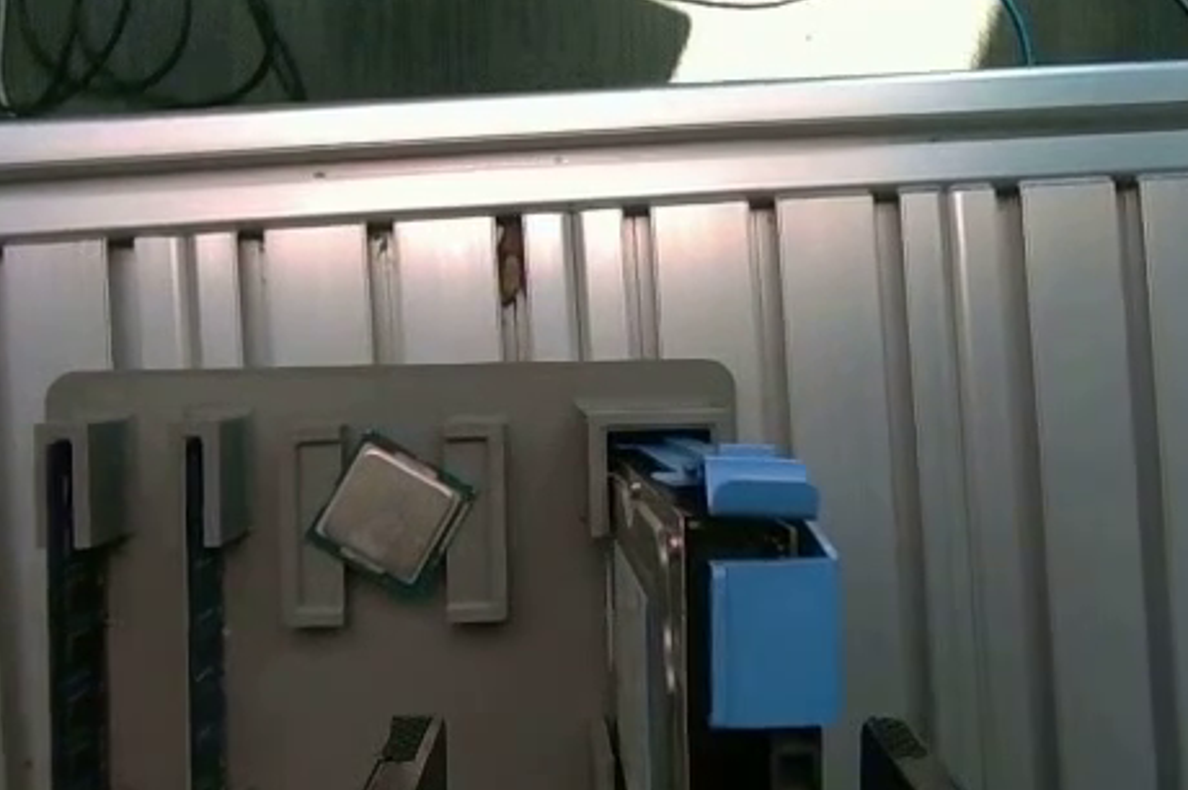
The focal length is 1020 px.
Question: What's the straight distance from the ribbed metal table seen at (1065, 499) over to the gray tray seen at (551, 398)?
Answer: Around 6.6 in.

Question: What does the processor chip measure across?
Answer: About 1.4 in.

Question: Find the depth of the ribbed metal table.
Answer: 12.9 in.

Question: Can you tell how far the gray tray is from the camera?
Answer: Depth: 12.2 in.

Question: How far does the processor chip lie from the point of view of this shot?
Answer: 11.6 in.

